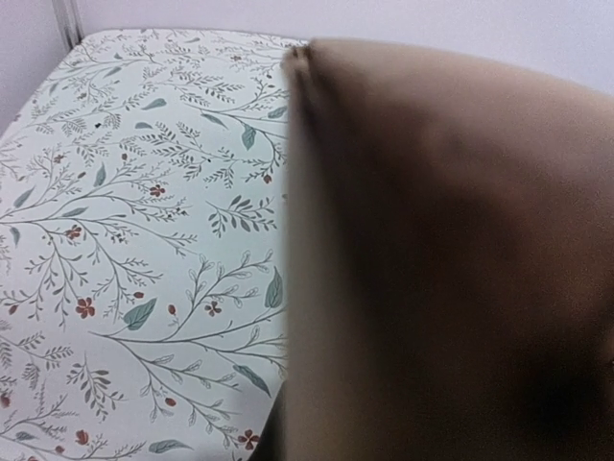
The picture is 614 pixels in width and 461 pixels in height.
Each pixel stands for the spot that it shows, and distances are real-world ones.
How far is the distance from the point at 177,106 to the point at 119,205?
14.7 cm

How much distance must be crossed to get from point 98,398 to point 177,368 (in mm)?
69

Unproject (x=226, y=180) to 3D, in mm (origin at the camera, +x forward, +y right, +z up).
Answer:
(307, -74, 44)

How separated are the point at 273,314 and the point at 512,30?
1.862 ft

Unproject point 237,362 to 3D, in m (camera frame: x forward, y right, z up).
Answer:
(0.224, -0.049, -0.101)

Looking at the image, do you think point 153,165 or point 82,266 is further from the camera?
point 153,165

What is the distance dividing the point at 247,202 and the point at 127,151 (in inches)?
5.79

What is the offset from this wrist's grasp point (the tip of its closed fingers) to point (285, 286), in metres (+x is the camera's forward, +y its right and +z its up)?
(0.167, -0.015, 0.004)

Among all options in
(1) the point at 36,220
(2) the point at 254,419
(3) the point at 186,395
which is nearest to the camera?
(2) the point at 254,419

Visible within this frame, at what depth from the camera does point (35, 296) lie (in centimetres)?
21.4

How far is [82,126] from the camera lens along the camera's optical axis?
0.316m

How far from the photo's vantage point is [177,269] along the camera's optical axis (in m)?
0.254

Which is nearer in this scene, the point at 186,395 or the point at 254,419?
the point at 254,419

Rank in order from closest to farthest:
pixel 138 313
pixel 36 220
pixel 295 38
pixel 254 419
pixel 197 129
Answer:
pixel 254 419
pixel 138 313
pixel 36 220
pixel 197 129
pixel 295 38

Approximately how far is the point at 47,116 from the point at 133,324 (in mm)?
310

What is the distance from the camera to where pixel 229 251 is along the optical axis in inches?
10.62

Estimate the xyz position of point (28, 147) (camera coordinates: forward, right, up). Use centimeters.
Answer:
(28.9, -33.1, 9.4)

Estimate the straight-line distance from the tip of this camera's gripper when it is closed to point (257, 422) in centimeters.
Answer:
2.7

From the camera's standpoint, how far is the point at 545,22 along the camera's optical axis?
375mm

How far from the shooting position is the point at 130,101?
0.347 metres

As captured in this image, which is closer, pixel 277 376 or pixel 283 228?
pixel 277 376

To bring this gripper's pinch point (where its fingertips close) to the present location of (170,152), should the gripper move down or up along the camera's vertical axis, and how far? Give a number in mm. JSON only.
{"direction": "up", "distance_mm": 129}

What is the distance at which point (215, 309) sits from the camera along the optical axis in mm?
243

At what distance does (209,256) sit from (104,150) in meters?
0.179

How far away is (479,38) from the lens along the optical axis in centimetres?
43.4

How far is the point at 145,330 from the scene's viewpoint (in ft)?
0.732

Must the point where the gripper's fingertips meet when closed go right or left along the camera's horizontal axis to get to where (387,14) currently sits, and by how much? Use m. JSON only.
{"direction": "right", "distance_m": 0.129}
